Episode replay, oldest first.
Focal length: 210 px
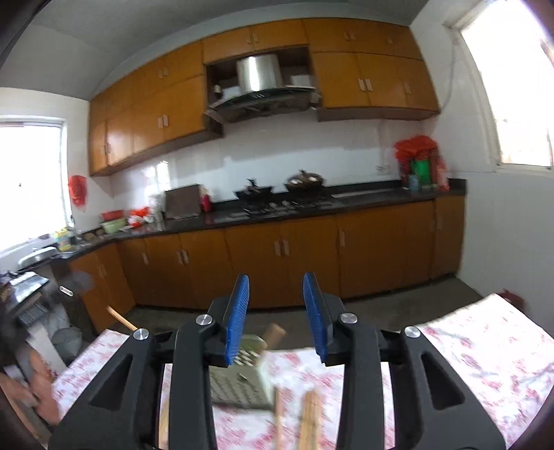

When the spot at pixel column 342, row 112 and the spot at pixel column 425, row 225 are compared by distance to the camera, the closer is the spot at pixel column 425, row 225.
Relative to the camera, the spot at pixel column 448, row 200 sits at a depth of 1.21 m.
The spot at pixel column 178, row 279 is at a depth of 1.53 m.
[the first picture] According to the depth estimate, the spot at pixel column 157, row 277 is 1.55 m from the camera.
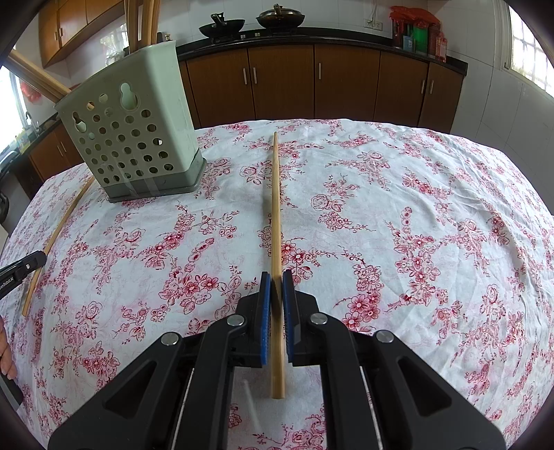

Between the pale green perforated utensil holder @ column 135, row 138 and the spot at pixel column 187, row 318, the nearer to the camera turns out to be the spot at pixel column 187, row 318.
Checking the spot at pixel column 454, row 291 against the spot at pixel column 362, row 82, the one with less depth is the spot at pixel column 454, row 291.
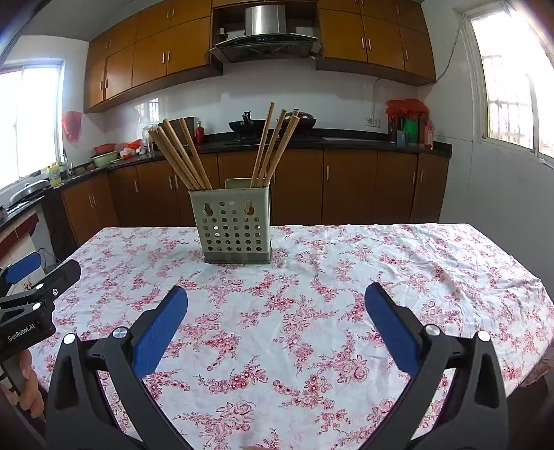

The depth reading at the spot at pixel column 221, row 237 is 0.36 m.
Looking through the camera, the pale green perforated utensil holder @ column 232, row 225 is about 0.34 m away.
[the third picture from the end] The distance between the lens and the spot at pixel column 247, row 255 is 1.43 m.
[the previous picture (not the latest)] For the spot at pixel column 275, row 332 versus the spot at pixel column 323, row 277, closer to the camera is the spot at pixel column 275, row 332.
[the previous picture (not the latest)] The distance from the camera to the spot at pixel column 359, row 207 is 0.17 m.
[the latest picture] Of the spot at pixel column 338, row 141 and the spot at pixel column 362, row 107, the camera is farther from the spot at pixel column 362, row 107.
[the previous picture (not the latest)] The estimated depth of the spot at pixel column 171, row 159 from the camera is 0.17 m.
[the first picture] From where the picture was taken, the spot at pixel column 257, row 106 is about 1.48 m away.
